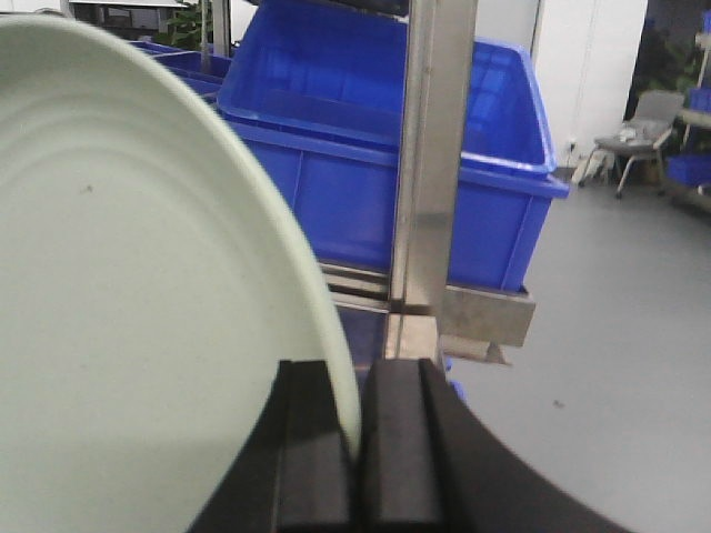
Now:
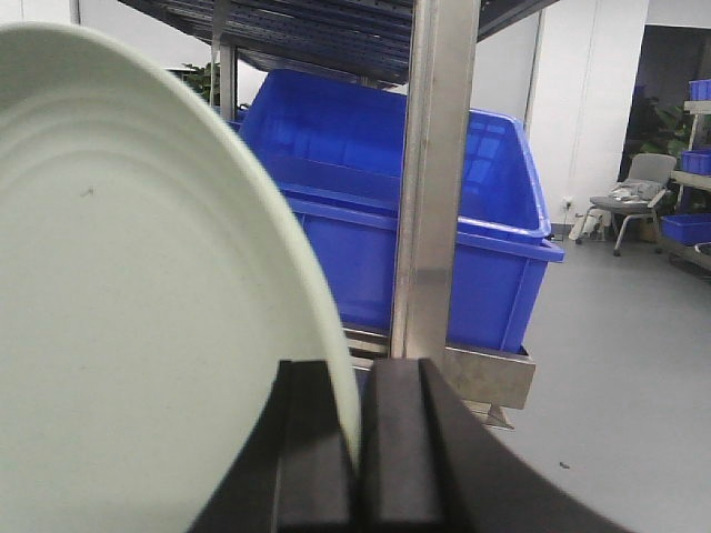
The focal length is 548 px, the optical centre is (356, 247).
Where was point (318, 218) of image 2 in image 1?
[316, 154]
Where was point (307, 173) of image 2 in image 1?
[304, 109]
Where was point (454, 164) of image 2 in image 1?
[458, 95]
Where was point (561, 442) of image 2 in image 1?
[557, 379]
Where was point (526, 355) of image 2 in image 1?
[526, 294]
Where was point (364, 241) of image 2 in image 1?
[364, 178]
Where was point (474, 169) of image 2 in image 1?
[479, 103]
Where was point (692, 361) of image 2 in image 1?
[690, 301]
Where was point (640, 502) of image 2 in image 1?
[633, 436]
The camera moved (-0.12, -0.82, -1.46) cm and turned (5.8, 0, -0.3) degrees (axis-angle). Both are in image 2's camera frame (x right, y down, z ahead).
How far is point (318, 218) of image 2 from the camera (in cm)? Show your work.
In image 1: (316, 154)
Lens distortion: small
Without the rotation = (316, 154) rotated by (-5.8, 0, 0.3) degrees = (317, 210)
Disparity in y = 210 - 218 = -8 px, too small to triangulate
Depth ≈ 67.7 cm
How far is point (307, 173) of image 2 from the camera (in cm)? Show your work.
In image 1: (304, 109)
Lens distortion: small
Without the rotation = (304, 109) rotated by (-5.8, 0, 0.3) degrees = (306, 166)
Disparity in y = 166 - 173 = -7 px, too small to triangulate
Depth ≈ 91.8 cm
